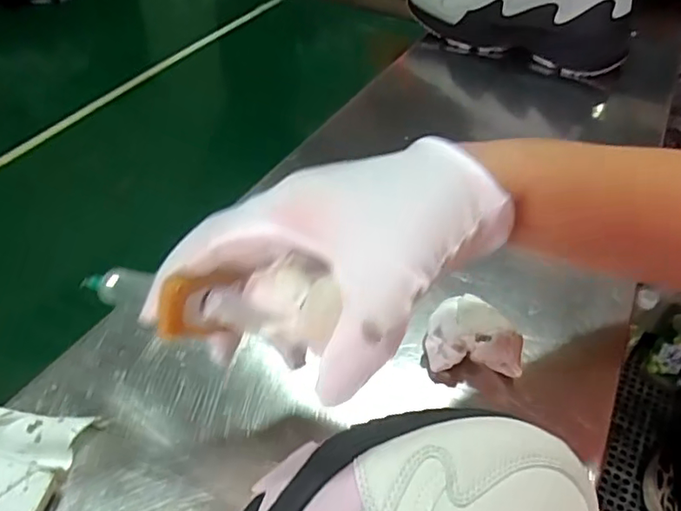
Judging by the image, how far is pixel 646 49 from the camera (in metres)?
0.667

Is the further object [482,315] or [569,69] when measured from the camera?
[569,69]

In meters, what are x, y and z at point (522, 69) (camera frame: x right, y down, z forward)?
(0.216, -0.220, 0.682)

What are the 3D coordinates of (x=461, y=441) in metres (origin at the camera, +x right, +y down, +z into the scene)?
(0.045, 0.069, 0.214)

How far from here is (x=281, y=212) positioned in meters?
0.228

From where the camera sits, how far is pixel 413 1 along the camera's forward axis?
0.705 metres

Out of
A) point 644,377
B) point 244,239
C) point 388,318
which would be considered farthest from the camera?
point 644,377

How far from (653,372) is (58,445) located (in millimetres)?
1258

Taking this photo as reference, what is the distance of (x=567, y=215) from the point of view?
25.4 cm

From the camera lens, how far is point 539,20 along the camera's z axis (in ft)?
2.111

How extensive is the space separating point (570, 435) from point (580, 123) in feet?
1.664

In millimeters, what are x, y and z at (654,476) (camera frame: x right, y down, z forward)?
(587, 414, 1072)

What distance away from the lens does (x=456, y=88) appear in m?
0.697

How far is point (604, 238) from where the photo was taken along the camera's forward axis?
0.892 ft

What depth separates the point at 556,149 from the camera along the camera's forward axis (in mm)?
256

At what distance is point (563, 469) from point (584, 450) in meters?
0.112

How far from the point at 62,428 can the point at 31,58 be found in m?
0.751

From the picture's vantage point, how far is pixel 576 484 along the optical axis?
21.6 cm

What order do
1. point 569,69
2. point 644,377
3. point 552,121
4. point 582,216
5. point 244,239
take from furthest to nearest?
1. point 644,377
2. point 552,121
3. point 569,69
4. point 582,216
5. point 244,239

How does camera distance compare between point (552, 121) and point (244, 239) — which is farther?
point (552, 121)

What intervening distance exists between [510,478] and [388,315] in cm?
7.5

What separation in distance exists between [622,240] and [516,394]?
0.115m

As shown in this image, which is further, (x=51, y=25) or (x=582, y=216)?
(x=51, y=25)
